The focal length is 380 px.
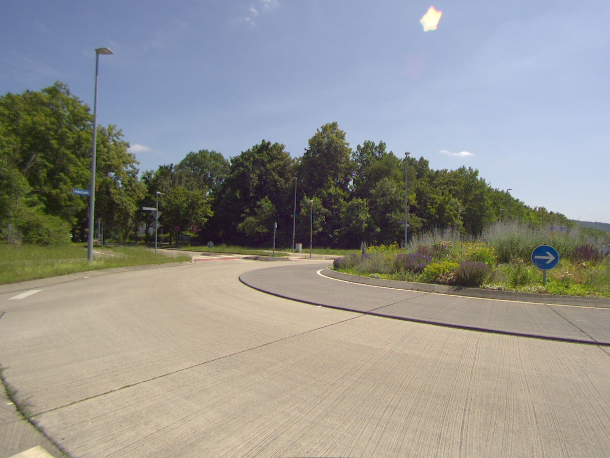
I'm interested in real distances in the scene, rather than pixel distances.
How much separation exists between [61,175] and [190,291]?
32192 millimetres

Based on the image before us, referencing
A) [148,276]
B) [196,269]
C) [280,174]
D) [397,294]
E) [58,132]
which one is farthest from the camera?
[280,174]

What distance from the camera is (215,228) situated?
217ft

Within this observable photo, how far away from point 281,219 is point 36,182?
29.5m

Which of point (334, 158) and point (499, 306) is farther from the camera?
point (334, 158)

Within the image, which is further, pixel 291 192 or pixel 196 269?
pixel 291 192

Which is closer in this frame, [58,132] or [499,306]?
[499,306]

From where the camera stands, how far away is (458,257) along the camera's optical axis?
11.2 metres

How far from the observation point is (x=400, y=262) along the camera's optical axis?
1071 cm

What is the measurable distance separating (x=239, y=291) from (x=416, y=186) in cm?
5531

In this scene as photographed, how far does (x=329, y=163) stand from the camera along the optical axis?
55153mm

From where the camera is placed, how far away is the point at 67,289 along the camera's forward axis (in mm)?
9600

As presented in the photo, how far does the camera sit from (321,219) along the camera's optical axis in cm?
5151

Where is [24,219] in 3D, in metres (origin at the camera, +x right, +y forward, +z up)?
(-17.18, 23.85, 0.55)

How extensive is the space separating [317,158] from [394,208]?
13.1 meters

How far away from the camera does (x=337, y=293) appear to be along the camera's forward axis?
852cm

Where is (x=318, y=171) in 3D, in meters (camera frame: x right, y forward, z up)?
(1.97, 54.96, 8.06)

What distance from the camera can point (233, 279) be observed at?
37.4 ft

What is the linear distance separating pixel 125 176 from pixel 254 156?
19.8 meters

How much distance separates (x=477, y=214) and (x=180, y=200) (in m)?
51.0

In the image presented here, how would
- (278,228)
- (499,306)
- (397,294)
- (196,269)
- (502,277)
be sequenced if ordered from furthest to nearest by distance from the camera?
(278,228) → (196,269) → (502,277) → (397,294) → (499,306)

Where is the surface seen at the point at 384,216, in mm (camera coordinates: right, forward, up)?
(11440, 53261, 1694)

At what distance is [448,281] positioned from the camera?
365 inches
